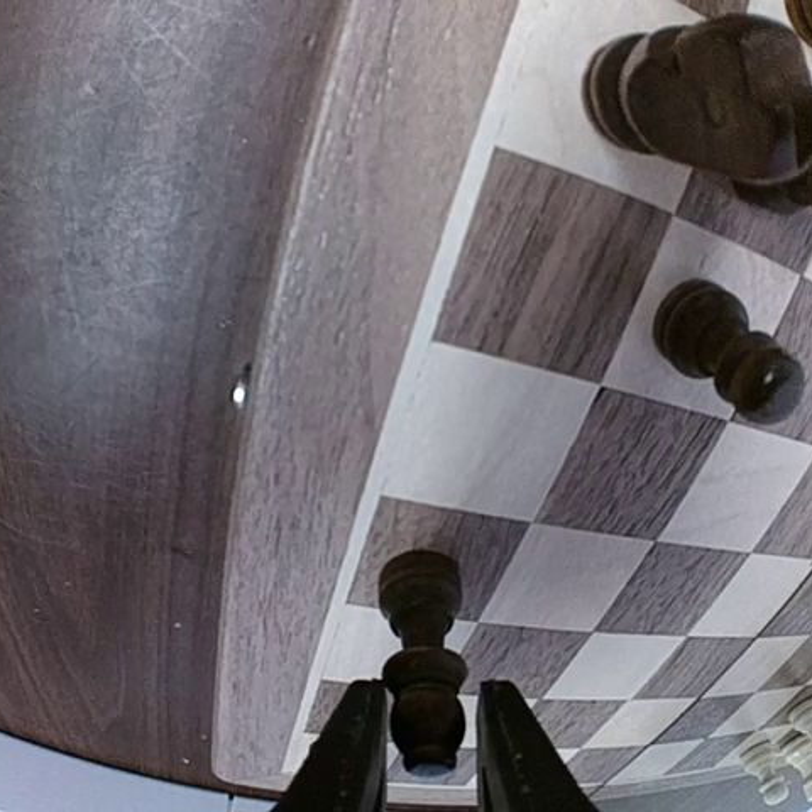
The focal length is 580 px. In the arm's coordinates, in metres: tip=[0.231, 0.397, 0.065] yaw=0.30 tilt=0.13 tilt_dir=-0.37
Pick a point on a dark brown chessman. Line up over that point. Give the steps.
Dark brown chessman: pixel (702, 322)
Spot straight below the gripper: (432, 709)
Offset right in the image ≈ 0.043 m
Offset up in the image ≈ 0.064 m
Image right, in the arm's axes = (cos(yaw), sin(yaw)) = (cos(0.30), sin(0.30)) = (0.955, 0.296)
Image up, in the arm's axes = (-sin(yaw), cos(yaw)) = (-0.296, 0.955)
Move = offset right · image right + offset up · image up = 0.043 · (0.955, 0.296) + 0.064 · (-0.296, 0.955) = (0.022, 0.074) m
Target = tip + move = (0.231, 0.397) + (0.022, 0.074) = (0.253, 0.471) m
Length of the move = √(0.022² + 0.074²) = 0.077 m
Lined up before the move (within 0.02 m)? 0.077 ≥ 0.02, so no
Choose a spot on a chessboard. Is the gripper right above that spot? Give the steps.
Chessboard: pixel (675, 562)
Spot straight below the gripper: (432, 709)
Offset right in the image ≈ 0.058 m
Offset up in the image ≈ 0.004 m
Image right, in the arm's axes = (cos(yaw), sin(yaw)) = (cos(0.30), sin(0.30)) = (0.955, 0.296)
Image up, in the arm's axes = (-sin(yaw), cos(yaw)) = (-0.296, 0.955)
Move = offset right · image right + offset up · image up = 0.058 · (0.955, 0.296) + 0.004 · (-0.296, 0.955) = (0.054, 0.021) m
Target = tip + move = (0.231, 0.397) + (0.054, 0.021) = (0.285, 0.418) m
Length of the move = √(0.054² + 0.021²) = 0.058 m
Lined up (within 0.02 m)? 0.058 ≥ 0.02, so no
